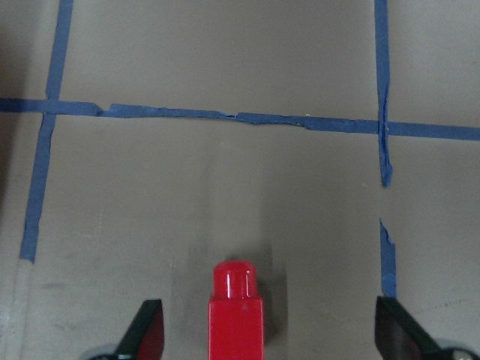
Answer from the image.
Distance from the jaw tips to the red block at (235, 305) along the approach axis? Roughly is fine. Approximately 4 centimetres.
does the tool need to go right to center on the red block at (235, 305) No.
